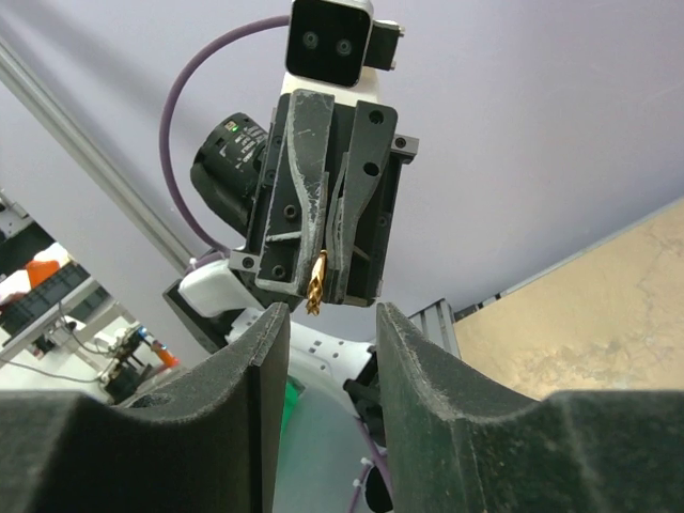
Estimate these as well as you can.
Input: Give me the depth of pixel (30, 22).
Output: ~63.1 centimetres
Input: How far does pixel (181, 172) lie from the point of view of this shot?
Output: ~70.8 centimetres
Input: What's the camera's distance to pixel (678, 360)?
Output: ~43.2 centimetres
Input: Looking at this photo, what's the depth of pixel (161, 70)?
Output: ~64.0 centimetres
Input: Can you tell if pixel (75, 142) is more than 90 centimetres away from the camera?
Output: nope
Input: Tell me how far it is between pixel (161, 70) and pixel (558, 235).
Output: ~61.7 centimetres
